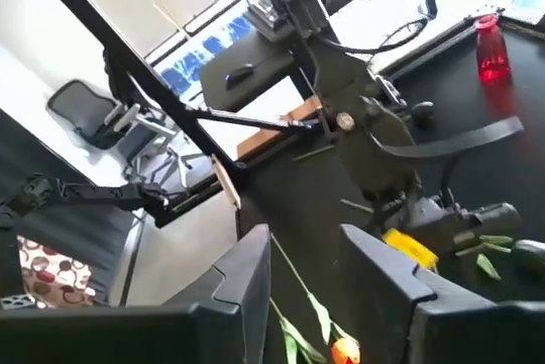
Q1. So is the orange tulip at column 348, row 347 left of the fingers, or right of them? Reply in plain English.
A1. To reach the orange tulip at column 348, row 347, the hand has to go right.

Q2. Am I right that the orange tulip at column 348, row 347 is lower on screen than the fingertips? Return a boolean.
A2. True.

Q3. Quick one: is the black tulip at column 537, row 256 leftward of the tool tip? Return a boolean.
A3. false

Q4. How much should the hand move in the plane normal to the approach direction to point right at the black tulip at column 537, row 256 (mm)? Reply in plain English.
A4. To center the black tulip at column 537, row 256 on the tool axis, the gripper moves 285 millimetres to the right and 156 millimetres down.

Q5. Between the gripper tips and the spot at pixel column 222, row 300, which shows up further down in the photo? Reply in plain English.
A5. The spot at pixel column 222, row 300 is further down in the photo.

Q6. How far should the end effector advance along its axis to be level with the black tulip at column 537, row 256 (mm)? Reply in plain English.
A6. The approach-axis offset between the TCP and the black tulip at column 537, row 256 is 226 millimetres.

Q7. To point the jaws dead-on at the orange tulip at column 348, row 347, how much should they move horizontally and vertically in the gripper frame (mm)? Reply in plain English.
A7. In the tool frame, pointing the fingers straight at the orange tulip at column 348, row 347 calls for a shift of 78 millimetres to the right and 295 millimetres down.

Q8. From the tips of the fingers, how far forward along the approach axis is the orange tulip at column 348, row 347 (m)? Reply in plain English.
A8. Along where the gripper points, the separation between its tips and the orange tulip at column 348, row 347 is 0.228 metres.

